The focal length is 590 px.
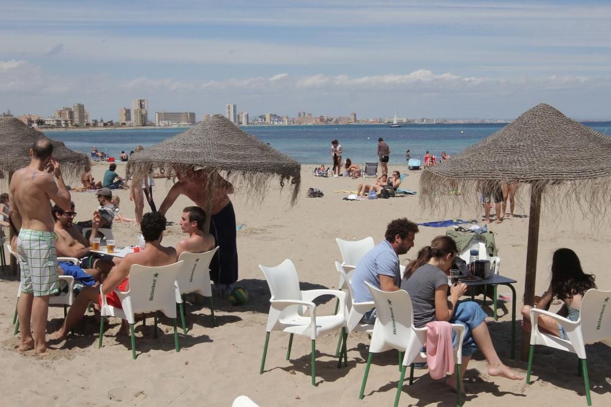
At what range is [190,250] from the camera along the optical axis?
18.9 feet

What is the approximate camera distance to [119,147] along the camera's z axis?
63.1m

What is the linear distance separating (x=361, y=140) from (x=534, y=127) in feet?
235

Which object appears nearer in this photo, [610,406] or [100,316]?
[610,406]

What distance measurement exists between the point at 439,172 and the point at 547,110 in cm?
110

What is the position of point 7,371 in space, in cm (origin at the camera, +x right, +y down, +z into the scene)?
(-232, 131, 457)

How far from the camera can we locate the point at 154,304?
5.02m

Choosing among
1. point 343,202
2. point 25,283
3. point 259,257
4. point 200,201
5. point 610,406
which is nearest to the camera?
point 610,406

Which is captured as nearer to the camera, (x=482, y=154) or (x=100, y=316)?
(x=482, y=154)

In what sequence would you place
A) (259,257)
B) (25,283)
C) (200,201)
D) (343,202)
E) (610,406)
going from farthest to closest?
(343,202)
(259,257)
(200,201)
(25,283)
(610,406)

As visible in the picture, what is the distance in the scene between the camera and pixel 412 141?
231ft

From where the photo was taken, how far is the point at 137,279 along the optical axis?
4.83m

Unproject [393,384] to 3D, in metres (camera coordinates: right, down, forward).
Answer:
(0.67, 1.38, 4.49)

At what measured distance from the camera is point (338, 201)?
15531mm

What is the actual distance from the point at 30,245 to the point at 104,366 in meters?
1.16

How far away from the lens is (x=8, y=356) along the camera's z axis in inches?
192

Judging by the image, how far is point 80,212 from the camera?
45.1 feet

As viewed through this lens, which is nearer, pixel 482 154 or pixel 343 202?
pixel 482 154

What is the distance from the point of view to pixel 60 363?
4.80 meters

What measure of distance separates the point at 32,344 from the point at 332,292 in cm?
261

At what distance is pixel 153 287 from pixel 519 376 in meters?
3.03

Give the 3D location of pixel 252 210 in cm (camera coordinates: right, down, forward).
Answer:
(-128, 16, 1408)

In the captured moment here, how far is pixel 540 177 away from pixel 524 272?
4.16 meters
